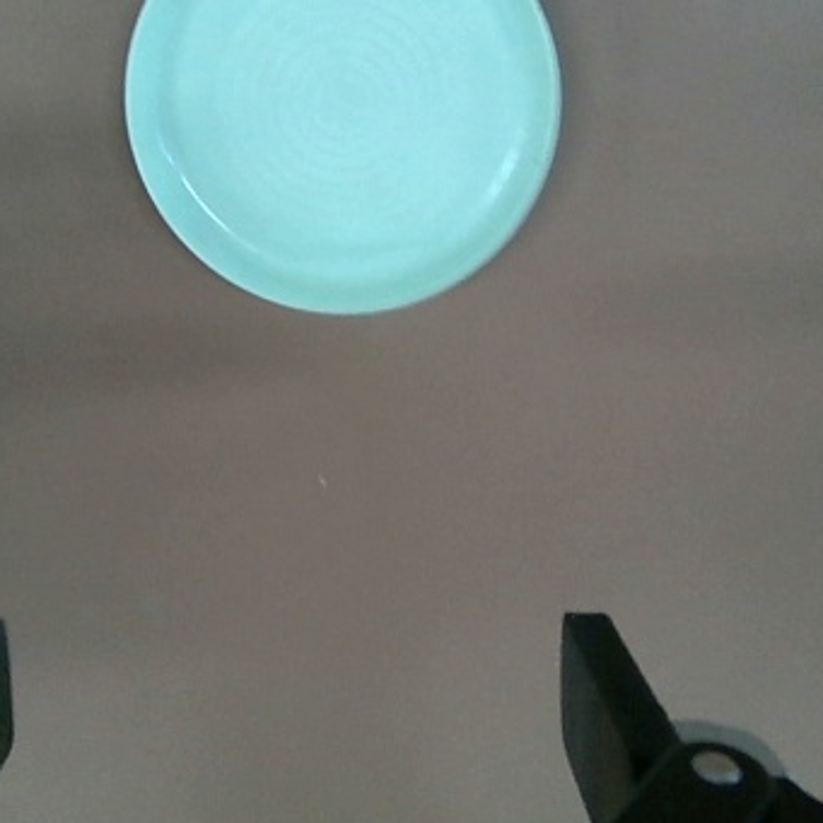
To aim at the plate seen at (343, 71), must I shift up or down in what my camera sees?
up
The plate seen at (343, 71), left or right of the fingertips, and how much? (in m) Use signs: + is right.
0.008
Does the TCP fall short of the plate seen at (343, 71) after 0.36 meters along its heading? (Y/N)
N.
